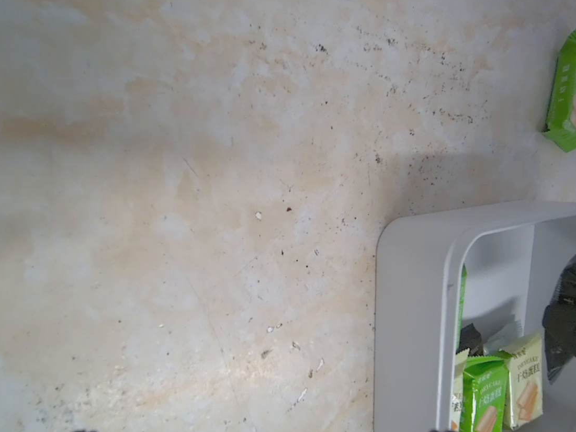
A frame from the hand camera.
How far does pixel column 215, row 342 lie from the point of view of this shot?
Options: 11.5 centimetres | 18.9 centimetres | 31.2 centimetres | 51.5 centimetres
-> 18.9 centimetres
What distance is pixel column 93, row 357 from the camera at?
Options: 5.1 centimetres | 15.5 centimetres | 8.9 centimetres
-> 15.5 centimetres
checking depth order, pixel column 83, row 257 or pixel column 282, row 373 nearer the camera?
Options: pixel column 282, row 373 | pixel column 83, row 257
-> pixel column 83, row 257
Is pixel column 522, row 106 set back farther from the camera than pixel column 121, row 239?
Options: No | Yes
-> Yes
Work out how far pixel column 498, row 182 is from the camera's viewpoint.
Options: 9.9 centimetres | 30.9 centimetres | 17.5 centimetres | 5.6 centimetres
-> 30.9 centimetres
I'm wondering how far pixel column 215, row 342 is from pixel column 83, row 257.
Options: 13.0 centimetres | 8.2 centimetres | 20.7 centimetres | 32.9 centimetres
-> 8.2 centimetres
